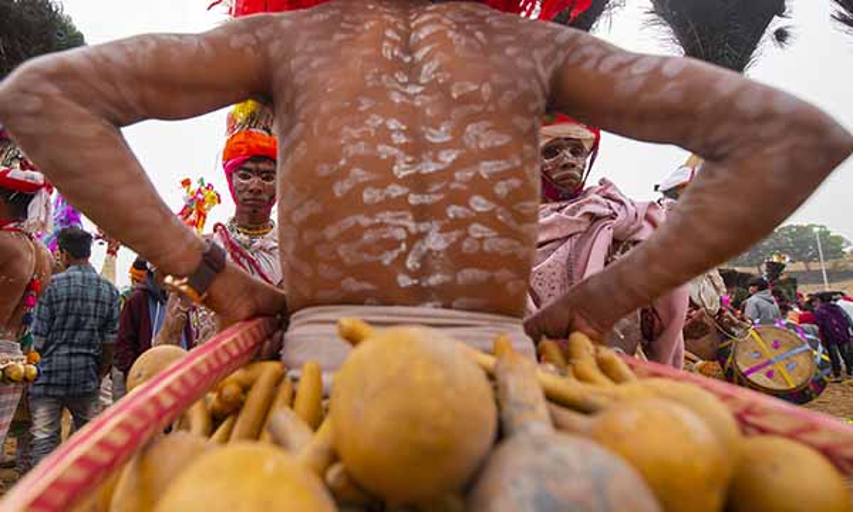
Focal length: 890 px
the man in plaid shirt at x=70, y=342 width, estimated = 0.4 m
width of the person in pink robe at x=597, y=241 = 0.5 m
